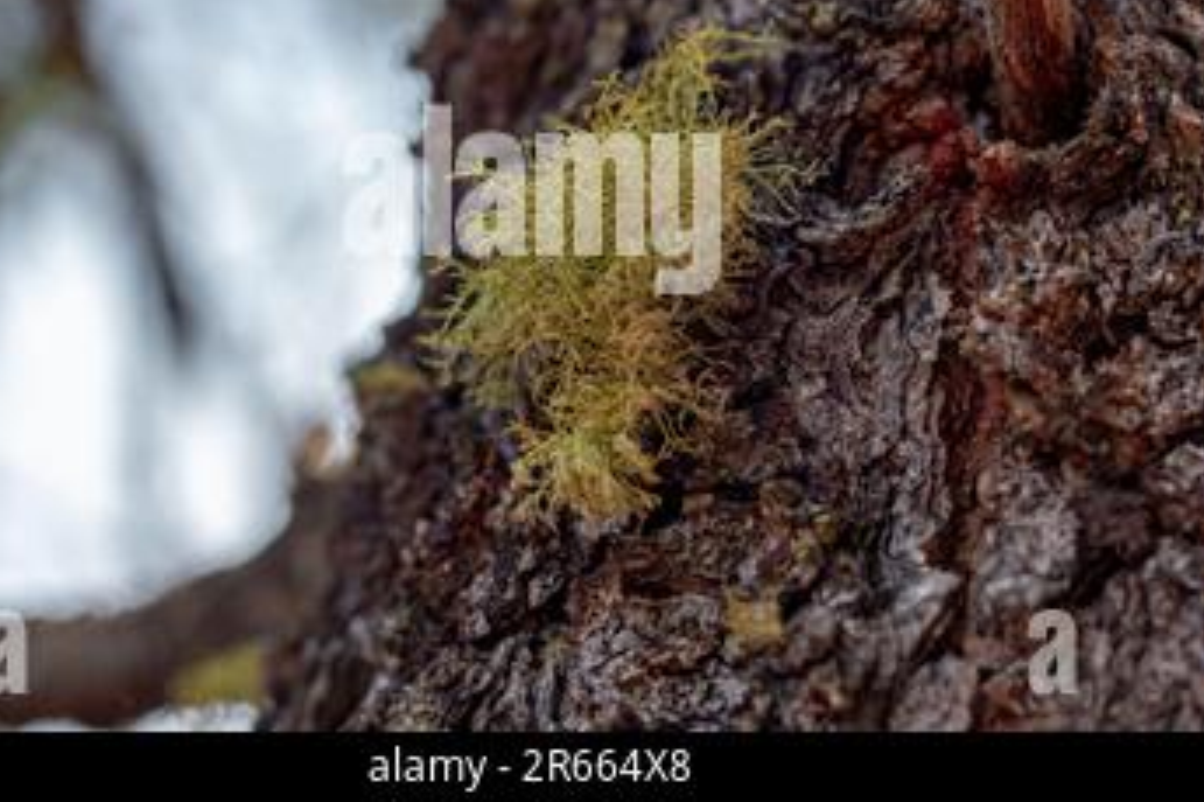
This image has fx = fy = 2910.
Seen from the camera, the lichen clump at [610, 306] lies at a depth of 41.8 centimetres.
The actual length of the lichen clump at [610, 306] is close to 7.5 centimetres.
